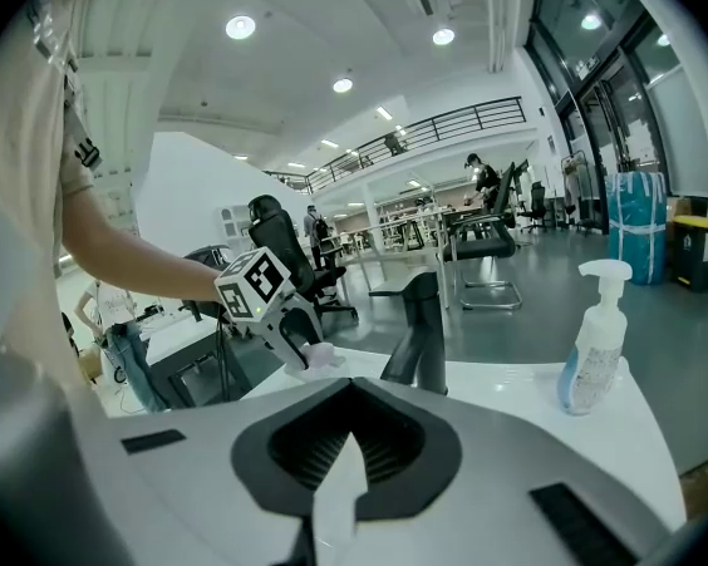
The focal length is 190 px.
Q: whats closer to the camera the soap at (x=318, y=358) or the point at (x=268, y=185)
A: Should be the soap at (x=318, y=358).
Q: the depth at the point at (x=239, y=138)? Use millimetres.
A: Approximately 5397 millimetres.
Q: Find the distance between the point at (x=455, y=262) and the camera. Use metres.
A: I'd say 1.236 metres.
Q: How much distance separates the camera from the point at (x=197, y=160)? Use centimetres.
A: It's roughly 248.4 centimetres from the lens.
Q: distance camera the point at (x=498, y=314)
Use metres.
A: About 1.122 metres from the camera.
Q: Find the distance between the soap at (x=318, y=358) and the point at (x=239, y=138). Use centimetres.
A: Around 862.6 centimetres.
